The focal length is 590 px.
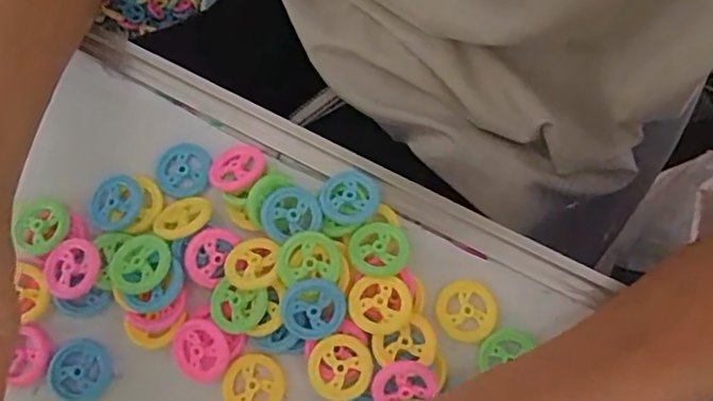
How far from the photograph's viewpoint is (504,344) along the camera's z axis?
0.29m

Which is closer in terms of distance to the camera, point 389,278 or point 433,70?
point 389,278

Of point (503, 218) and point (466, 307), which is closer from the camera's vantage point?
point (466, 307)

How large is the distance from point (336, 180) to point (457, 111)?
0.14 metres

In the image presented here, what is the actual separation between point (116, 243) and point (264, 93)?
24.1cm

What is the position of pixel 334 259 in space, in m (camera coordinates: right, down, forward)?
(-0.010, 0.028, 0.282)

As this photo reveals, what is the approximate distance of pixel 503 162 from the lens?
1.327 feet

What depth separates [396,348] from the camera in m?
0.28

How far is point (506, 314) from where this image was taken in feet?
0.95

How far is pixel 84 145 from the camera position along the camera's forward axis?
363mm

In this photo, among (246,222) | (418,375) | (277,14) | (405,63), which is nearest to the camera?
(418,375)

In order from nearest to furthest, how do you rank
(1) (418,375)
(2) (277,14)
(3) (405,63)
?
(1) (418,375), (3) (405,63), (2) (277,14)

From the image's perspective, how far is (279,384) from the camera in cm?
28.3

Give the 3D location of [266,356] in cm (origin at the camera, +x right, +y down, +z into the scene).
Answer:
(-4.4, 7.6, 28.8)

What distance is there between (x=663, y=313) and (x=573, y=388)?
0.189ft

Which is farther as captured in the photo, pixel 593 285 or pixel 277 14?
pixel 277 14

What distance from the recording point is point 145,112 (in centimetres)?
37.9

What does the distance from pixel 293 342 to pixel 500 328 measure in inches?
3.95

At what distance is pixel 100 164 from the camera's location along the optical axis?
1.211 feet

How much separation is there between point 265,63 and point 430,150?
0.18m

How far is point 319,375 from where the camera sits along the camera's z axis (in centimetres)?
27.6

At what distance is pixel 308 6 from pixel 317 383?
0.27 metres

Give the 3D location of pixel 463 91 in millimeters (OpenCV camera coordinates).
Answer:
(74, -75, 409)
